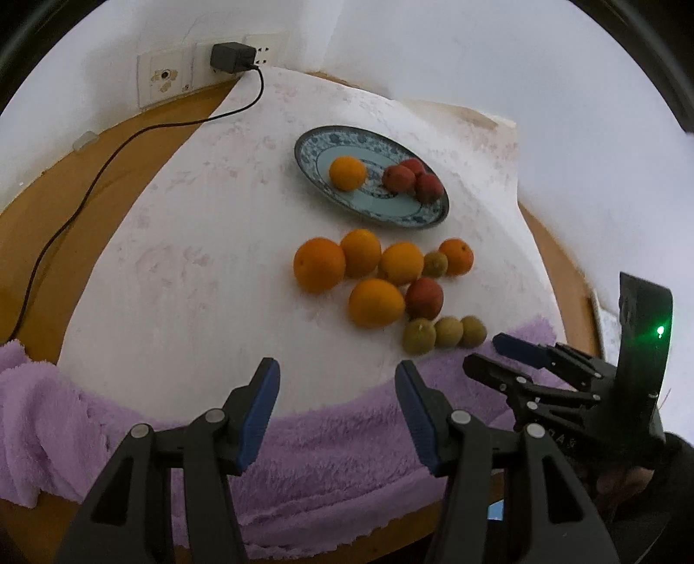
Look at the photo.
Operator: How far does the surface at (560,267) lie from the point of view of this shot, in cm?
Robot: around 36.2 centimeters
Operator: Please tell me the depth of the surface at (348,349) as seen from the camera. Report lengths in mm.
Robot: around 172 millimeters
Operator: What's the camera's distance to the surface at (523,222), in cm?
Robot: around 37.5 centimeters
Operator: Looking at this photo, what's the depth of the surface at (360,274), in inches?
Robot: around 7.4 inches
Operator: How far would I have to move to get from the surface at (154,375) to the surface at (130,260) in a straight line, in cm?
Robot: around 8.9 centimeters
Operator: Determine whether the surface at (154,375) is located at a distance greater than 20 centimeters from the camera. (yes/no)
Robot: no
